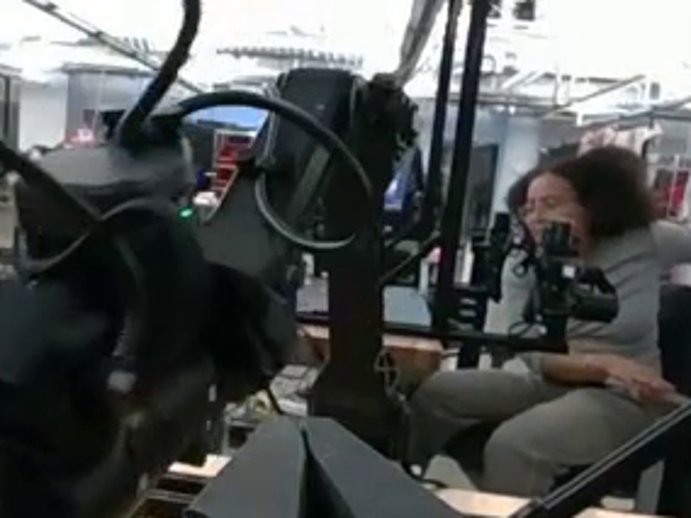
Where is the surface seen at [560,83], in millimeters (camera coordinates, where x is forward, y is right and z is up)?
(5070, 1275, 1049)

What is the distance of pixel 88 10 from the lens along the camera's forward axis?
4.974m

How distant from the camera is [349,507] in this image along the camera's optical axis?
0.077 meters

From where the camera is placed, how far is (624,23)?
16.362ft

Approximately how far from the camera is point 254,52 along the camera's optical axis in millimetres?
5120

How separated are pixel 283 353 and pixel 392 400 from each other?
0.384 meters

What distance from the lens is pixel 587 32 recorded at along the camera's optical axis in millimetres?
5005

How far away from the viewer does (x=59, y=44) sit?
5066 millimetres

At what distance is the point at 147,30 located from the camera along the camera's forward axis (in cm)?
505.7

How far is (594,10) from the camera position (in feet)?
16.313

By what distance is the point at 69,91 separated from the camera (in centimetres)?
514.7

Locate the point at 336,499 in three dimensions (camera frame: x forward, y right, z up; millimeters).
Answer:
(81, -1, -25)

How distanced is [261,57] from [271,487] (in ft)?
17.252

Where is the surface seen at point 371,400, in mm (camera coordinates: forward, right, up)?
(668, 20, -119)
